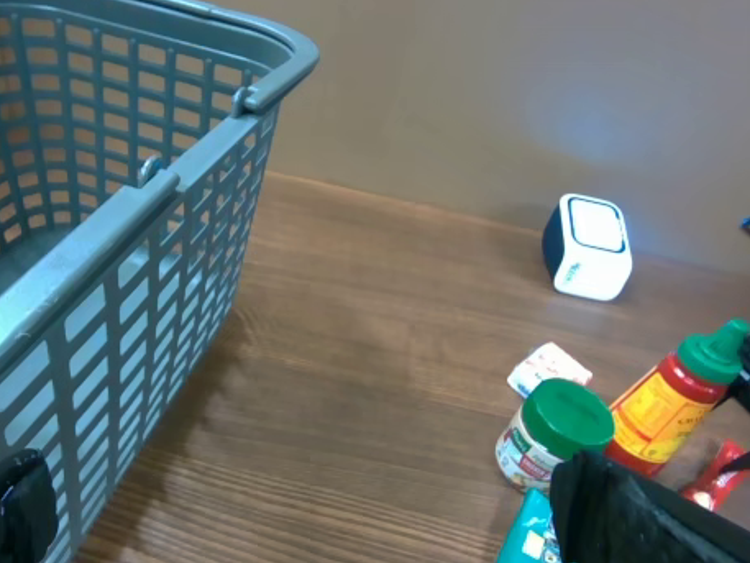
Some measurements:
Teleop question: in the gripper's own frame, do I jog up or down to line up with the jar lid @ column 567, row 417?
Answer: Down
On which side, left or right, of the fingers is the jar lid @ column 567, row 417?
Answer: Right
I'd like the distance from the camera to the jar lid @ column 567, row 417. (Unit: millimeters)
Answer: 417 millimetres
